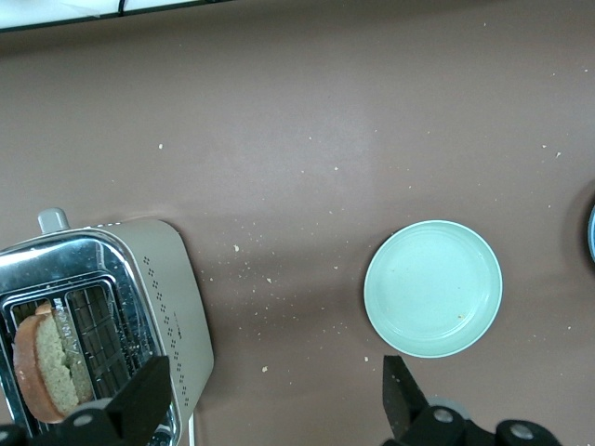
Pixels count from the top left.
Point <508, 20> and point <42, 312>: which is further from the camera? Answer in a sentence.
Answer:
Point <508, 20> is the farther one.
How much distance separates the camera from point <480, 271>? Answer in a sentence.
Answer:
I'd estimate 52.2 cm.
Estimate the true distance between point <243, 52> and point <241, 382>. Answer in a sentence.
Answer:
It comes to 47.5 cm.
I want to know how far point <539, 277> is from the camera. Tell me briefly.
Answer:
53.5 cm or so.
From this vantage point, how far off is point <241, 382>? Tell me briefly.
Answer:
About 53.6 cm.
What's the spatial distance between point <539, 277> and point <42, 312>? Tell me briefly.
Answer:
63.3 cm
Report the depth value at point <358, 124>. Tell me briefly.
Answer:
Roughly 50.9 cm.
